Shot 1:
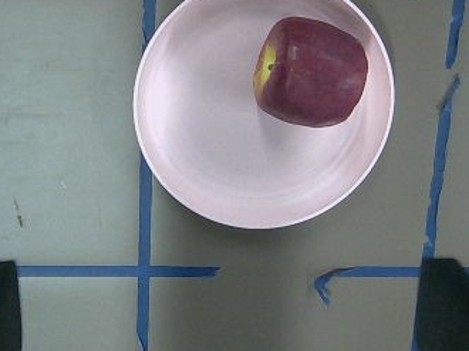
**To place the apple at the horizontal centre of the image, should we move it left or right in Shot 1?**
left

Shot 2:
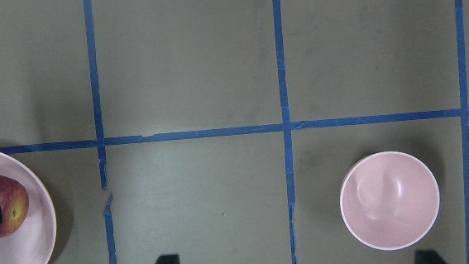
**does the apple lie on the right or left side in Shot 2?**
left

